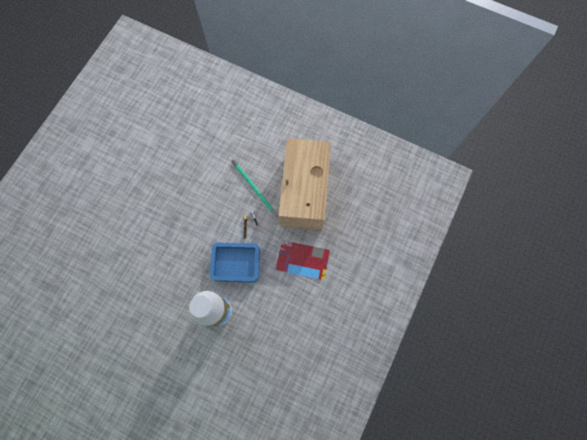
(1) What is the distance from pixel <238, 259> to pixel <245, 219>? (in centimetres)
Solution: 7.2 centimeters
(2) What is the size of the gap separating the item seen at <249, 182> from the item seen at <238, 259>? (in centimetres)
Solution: 6.3 centimeters
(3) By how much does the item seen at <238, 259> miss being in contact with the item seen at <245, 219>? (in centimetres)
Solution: 1.1 centimeters
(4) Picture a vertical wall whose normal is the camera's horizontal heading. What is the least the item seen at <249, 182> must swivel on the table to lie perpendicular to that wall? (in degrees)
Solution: 37°
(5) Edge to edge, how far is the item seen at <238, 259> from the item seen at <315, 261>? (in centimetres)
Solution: 2.8 centimeters
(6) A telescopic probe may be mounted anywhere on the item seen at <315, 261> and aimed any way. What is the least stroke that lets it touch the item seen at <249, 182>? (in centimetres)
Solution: 4.2 centimeters
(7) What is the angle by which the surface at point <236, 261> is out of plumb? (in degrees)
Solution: 90°
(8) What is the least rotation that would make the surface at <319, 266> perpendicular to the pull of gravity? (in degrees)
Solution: 0°
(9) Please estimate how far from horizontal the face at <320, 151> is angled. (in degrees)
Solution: 0°
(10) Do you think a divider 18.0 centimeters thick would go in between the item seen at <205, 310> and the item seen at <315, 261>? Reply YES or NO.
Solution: NO
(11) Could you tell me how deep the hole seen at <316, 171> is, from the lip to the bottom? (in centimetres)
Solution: 0.9 centimeters
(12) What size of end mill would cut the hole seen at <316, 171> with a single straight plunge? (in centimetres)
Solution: 2.2 centimeters
